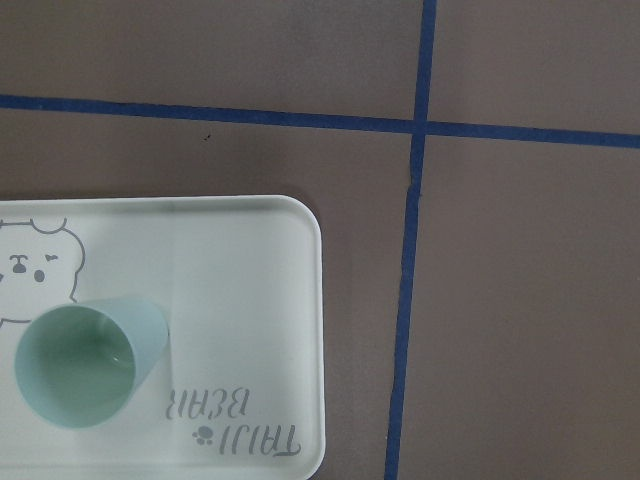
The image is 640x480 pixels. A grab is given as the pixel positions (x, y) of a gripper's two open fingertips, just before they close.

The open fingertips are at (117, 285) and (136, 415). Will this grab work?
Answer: Yes

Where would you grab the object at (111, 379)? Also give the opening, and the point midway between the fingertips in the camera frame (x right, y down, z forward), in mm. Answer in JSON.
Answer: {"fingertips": [[67, 295], [137, 404]], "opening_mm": 90, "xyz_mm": [-151, 77, 320]}

